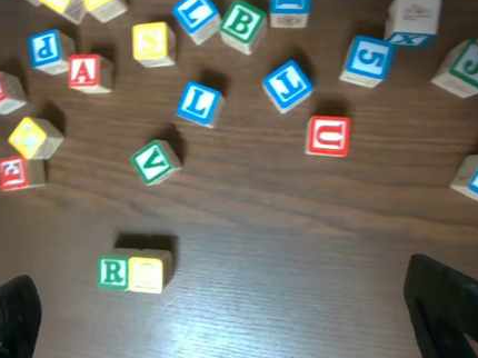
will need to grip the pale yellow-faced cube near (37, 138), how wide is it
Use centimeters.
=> Around 3.9 cm, I'd say.
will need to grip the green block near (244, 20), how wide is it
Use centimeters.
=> Around 3.0 cm, I'd say.
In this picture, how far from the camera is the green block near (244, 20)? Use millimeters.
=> The green block near (244, 20) sits about 297 mm away.
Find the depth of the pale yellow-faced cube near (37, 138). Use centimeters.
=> It's 33.3 cm away.
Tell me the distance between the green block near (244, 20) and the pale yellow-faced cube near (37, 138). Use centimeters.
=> Somewhere around 21.4 cm.
